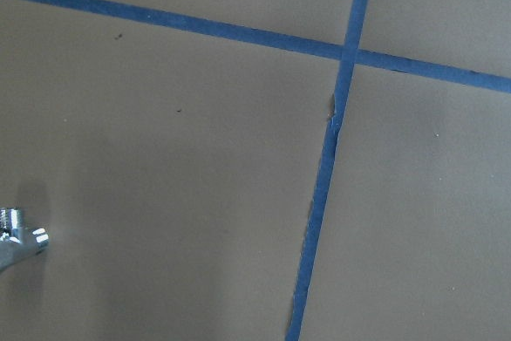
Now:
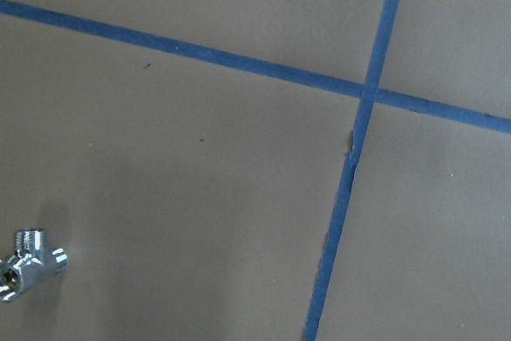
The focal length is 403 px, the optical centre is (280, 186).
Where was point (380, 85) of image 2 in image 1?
[360, 46]
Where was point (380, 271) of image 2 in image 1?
[368, 237]
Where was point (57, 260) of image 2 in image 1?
[38, 240]
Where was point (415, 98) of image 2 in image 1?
[397, 57]
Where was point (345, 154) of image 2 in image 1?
[327, 119]
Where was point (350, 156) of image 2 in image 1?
[332, 121]
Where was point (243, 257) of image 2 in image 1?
[228, 229]
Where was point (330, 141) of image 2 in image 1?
[312, 106]
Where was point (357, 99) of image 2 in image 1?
[337, 62]
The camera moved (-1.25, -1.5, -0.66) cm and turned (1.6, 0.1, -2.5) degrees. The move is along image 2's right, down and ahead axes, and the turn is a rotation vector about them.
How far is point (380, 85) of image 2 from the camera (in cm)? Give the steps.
Match in image 1: (360, 46)
Lens distortion: small
With the camera's turn undone = (360, 46) rotated by (-1.6, -0.1, 2.5) degrees = (364, 62)
Disparity in y = 62 - 85 = -23 px
Pixels from centre = 62 - 186 = -124 px
Depth = (focal length * move down - pixels from centre * move ahead) / disparity = (403 * (-1.5) - (-124) * (-0.66)) / (-23) = (-604.5 - 81.84) / (-23) = -686.34 / (-23) = 29.8 cm
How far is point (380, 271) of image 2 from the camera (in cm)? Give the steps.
Match in image 1: (368, 237)
Lens distortion: small
With the camera's turn undone = (368, 237) rotated by (-1.6, -0.1, 2.5) degrees = (365, 252)
Disparity in y = 252 - 271 = -19 px
Pixels from centre = 252 - 186 = 66 px
Depth = (focal length * move down - pixels from centre * move ahead) / disparity = (403 * (-1.5) - 66 * (-0.66)) / (-19) = (-604.5 - (-43.56)) / (-19) = -560.94 / (-19) = 29.5 cm
